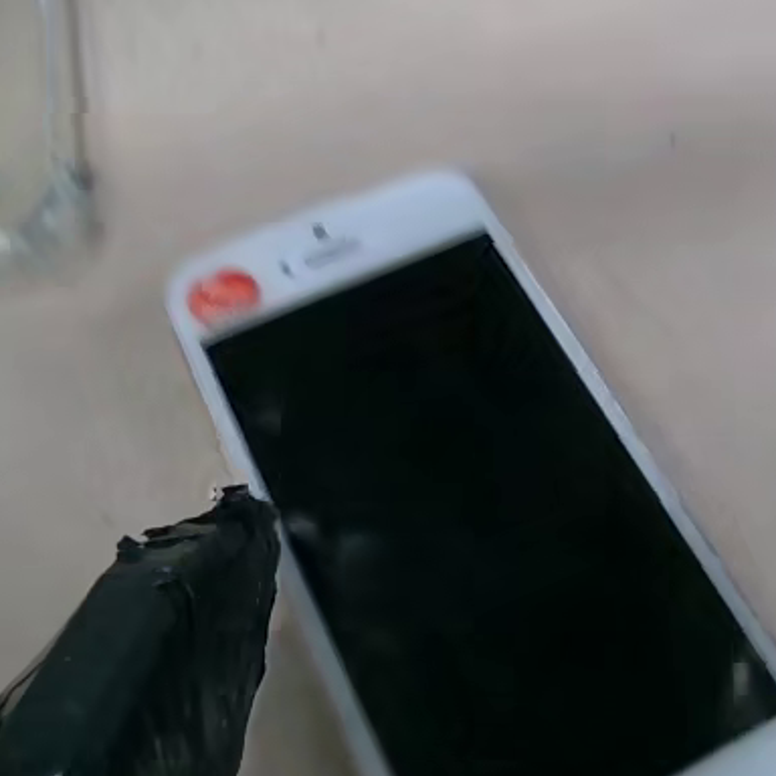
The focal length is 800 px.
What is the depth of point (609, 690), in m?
0.103
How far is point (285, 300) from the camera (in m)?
0.131
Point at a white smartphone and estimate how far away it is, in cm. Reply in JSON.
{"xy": [599, 760], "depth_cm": 9.9}
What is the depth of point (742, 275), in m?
0.135
